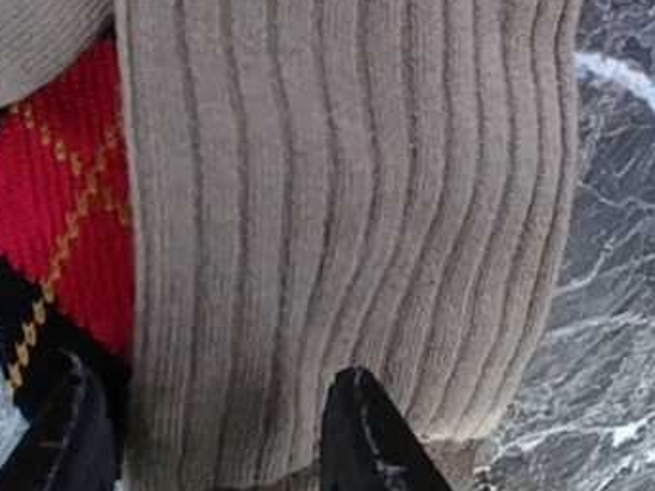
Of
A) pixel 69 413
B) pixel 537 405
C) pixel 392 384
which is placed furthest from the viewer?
pixel 537 405

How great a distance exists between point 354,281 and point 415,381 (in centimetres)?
2.5

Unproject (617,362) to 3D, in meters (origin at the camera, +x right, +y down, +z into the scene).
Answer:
(0.070, 0.029, 0.146)

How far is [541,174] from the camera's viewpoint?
106 millimetres

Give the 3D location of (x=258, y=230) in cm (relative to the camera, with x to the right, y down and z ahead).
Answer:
(-0.9, -0.2, 8.8)

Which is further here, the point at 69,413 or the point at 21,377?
the point at 21,377

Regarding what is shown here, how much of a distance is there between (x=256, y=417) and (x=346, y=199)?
0.037 meters

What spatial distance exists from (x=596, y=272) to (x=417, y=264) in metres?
0.054

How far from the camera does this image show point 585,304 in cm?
13.6

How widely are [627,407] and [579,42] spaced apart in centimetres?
9.2

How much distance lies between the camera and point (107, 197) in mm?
85

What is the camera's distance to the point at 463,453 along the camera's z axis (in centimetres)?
12.8

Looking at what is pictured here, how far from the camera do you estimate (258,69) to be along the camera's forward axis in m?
0.083

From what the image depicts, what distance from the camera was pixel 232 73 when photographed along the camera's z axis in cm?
8.2

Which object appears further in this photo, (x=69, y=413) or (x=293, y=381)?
(x=293, y=381)

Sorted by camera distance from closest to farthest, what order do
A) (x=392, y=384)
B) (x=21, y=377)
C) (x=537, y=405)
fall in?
(x=21, y=377), (x=392, y=384), (x=537, y=405)

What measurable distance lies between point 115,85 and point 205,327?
0.118 ft

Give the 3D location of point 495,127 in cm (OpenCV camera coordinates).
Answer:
(2.7, -1.8, 9.9)

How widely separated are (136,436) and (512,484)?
9.6 cm

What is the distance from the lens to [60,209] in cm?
8.5

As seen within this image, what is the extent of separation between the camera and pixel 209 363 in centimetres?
9.3

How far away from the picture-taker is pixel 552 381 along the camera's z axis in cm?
14.1
